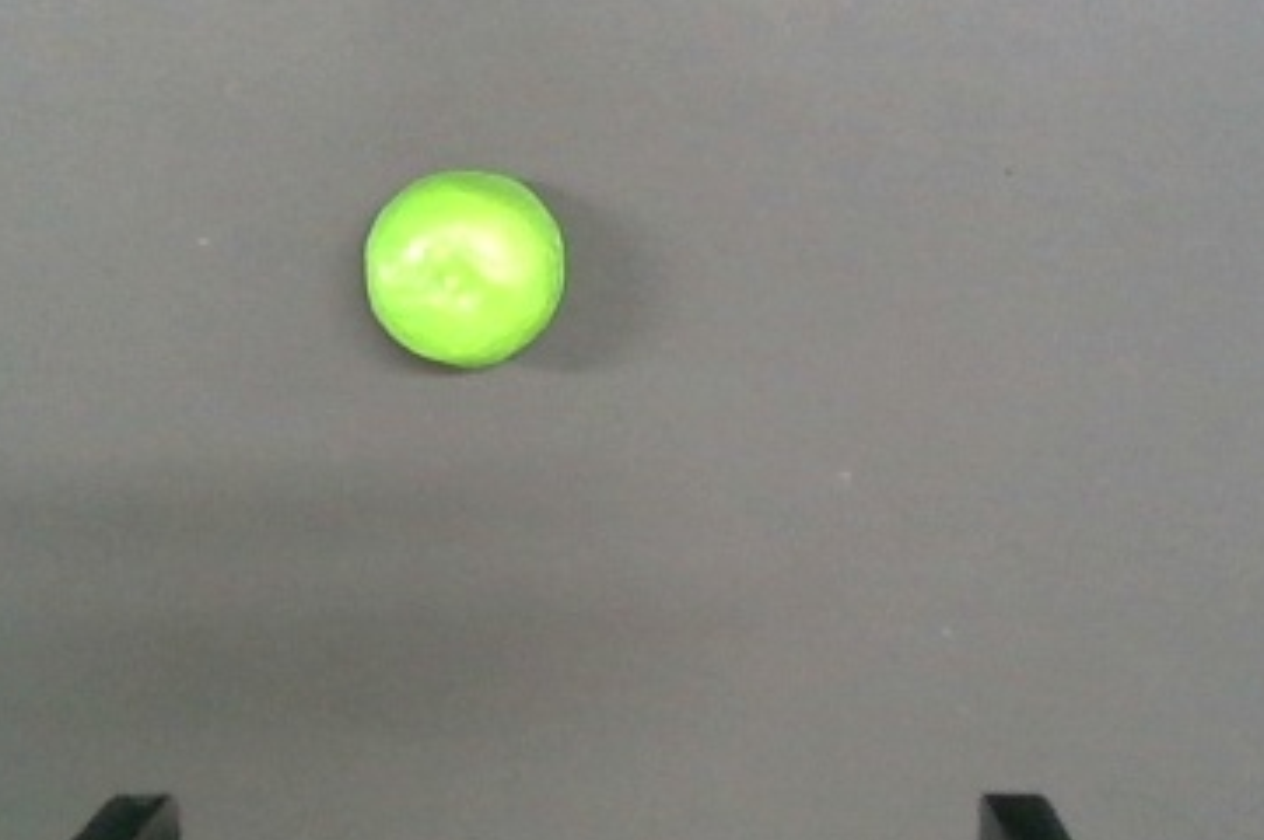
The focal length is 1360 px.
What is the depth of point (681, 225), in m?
0.571
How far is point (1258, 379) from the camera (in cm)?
58.3
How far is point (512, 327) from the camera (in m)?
0.519
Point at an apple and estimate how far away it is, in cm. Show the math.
Pixel: (463, 271)
Endpoints: (365, 269), (565, 269)
Apparent size = 565 - 365 = 200 px
True size ≈ 7.6 cm
Depth = focal length * true size / apparent size = 1360 * 7.6 / 200 = 51.7 cm
